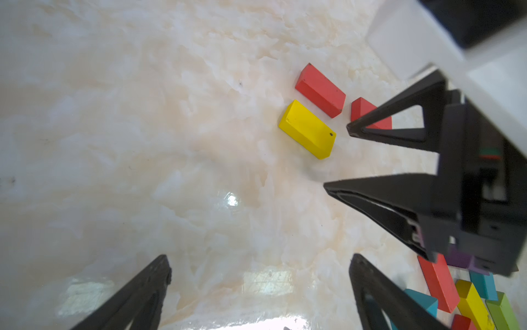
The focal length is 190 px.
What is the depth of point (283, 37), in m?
0.224
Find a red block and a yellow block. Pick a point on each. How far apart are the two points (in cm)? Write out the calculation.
Red block: pixel (315, 86), depth ≈ 20.8 cm
Yellow block: pixel (300, 124), depth ≈ 18.6 cm
Gap across the image ≈ 4.9 cm
Depth gap = 20.8 - 18.6 = 2.2 cm
Total distance = √(gap across the image² + depth gap²) = √(4.9² + 2.2²) = 5.4 cm
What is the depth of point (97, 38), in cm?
14.1
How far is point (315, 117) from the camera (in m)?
0.196
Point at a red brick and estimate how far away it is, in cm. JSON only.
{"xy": [361, 107], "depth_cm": 23.3}
